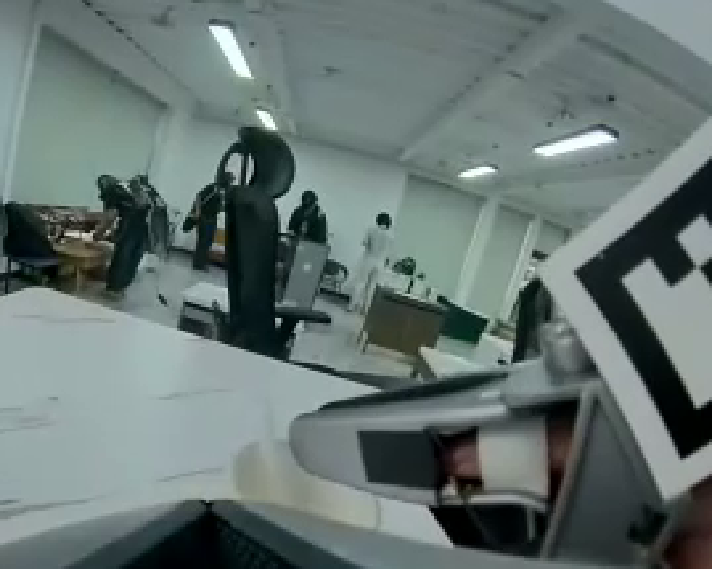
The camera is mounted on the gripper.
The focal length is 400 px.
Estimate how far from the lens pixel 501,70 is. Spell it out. two hundred ninety-four centimetres
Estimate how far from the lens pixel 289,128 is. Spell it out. four hundred eighty-five centimetres
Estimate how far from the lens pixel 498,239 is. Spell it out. five hundred forty-five centimetres
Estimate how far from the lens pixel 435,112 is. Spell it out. four hundred forty-five centimetres
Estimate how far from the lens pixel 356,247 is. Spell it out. five hundred seven centimetres
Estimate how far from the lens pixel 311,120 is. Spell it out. four hundred seventy-five centimetres
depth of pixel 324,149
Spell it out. four hundred eighty-nine centimetres
